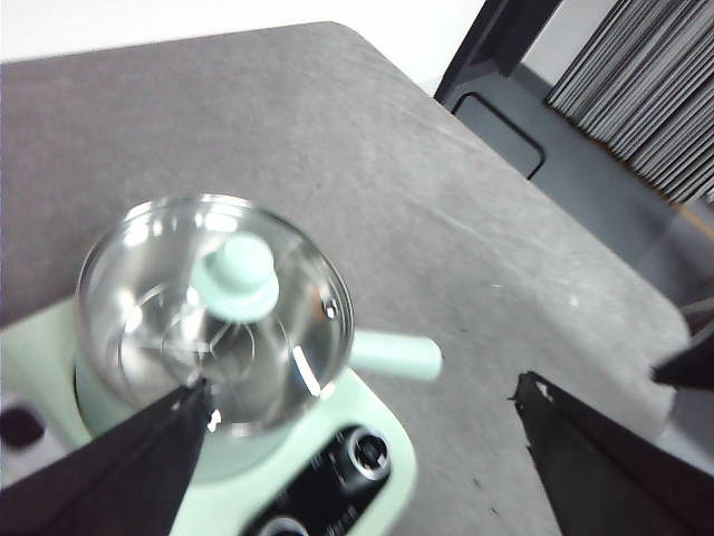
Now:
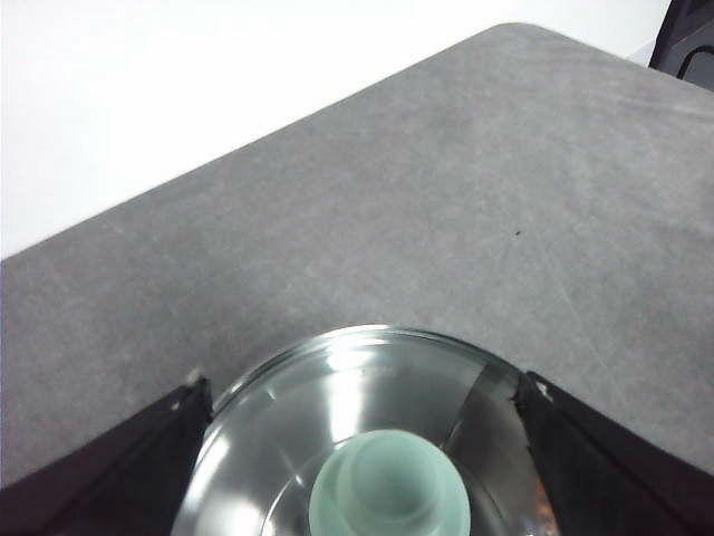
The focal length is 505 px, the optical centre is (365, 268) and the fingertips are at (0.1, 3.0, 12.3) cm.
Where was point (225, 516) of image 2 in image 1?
[120, 294]
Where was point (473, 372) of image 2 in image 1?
[294, 243]
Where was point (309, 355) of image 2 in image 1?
[191, 207]
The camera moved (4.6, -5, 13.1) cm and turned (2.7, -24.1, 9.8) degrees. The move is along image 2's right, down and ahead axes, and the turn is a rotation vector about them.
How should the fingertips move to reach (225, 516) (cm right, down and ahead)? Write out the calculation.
In image 1: (120, 294)
Lens distortion: small
Without the rotation = (120, 294) rotated by (-2.7, 24.1, -9.8) degrees = (357, 335)
Parallax in y = 335 - 516 = -181 px
Pixels from centre = 335 - 268 = 67 px
Depth = (focal length * move down - pixels from centre * move ahead) / parallax = (505 * (-5) - 67 * 13.1) / (-181) = (-2525 - 877.7) / (-181) = -3402.7 / (-181) = 18.8 cm
Right of the camera = (x - centre x) * depth / focal length = (225 - 365) * 18.8 / 505 = -5.2 cm
Down from the camera = (y - centre y) * depth / focal length = (516 - 268) * 18.8 / 505 = 9.2 cm
Offset = (right, down, depth) - fingertips = (-5.2, 9.2, 18.8) - (0.1, 3.0, 12.3) = (-5.3, 6.2, 6.5) cm
Between the fingers? no
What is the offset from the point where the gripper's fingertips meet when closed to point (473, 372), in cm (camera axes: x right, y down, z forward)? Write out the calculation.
In image 1: (294, 243)
Lens distortion: small
Without the rotation = (294, 243) rotated by (-2.7, 24.1, -9.8) degrees = (508, 261)
Parallax in y = 261 - 372 = -111 px
Pixels from centre = 261 - 268 = -7 px
Depth = (focal length * move down - pixels from centre * move ahead) / parallax = (505 * (-5) - (-7) * 13.1) / (-111) = (-2525 - (-91.7)) / (-111) = -2433.3 / (-111) = 21.9 cm
Right of the camera = (x - centre x) * depth / focal length = (473 - 365) * 21.9 / 505 = 4.7 cm
Down from the camera = (y - centre y) * depth / focal length = (372 - 268) * 21.9 / 505 = 4.5 cm
Offset = (right, down, depth) - fingertips = (4.7, 4.5, 21.9) - (0.1, 3.0, 12.3) = (4.6, 1.5, 9.6) cm
Between the fingers? no
